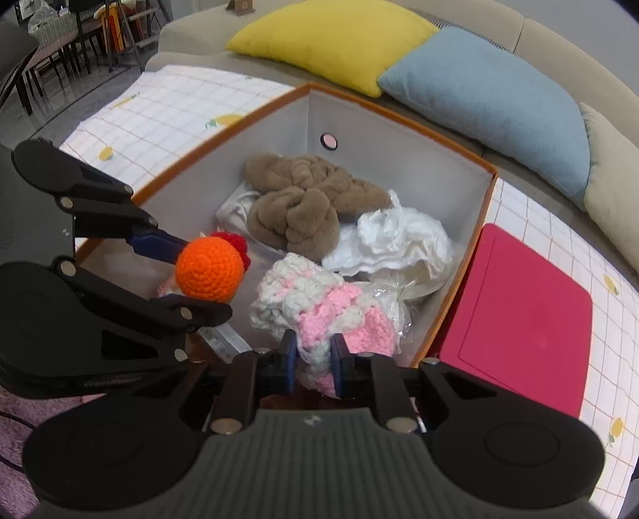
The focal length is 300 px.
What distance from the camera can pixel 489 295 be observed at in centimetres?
15.6

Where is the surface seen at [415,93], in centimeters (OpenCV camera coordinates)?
(16.9, -29.7, 42.3)

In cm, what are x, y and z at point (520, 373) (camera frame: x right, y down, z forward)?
(11.6, 5.9, 13.3)

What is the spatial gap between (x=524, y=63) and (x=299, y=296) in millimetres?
756

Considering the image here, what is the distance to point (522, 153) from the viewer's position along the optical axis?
15.12 inches

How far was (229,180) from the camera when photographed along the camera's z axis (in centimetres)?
26.8

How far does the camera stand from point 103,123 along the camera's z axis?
1.469 ft

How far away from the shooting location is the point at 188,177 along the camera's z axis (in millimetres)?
219

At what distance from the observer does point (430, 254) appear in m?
0.212

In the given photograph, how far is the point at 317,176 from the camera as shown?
0.265 meters

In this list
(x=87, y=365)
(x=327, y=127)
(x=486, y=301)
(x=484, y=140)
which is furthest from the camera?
(x=484, y=140)

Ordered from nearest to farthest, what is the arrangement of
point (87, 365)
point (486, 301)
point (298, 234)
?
point (87, 365) → point (486, 301) → point (298, 234)

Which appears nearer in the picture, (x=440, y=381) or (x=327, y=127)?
(x=440, y=381)

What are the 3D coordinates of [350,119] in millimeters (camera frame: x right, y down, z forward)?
(36, -157, 286)

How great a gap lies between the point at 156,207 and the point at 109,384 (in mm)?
167

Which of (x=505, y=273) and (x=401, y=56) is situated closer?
(x=505, y=273)

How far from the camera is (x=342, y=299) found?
0.151 m

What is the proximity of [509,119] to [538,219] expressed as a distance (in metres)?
0.169

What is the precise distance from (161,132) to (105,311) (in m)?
0.435

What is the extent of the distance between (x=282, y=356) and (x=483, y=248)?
14.8 centimetres

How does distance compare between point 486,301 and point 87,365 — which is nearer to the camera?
point 87,365

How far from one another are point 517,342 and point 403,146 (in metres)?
0.212

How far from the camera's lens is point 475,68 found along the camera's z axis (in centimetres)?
40.4
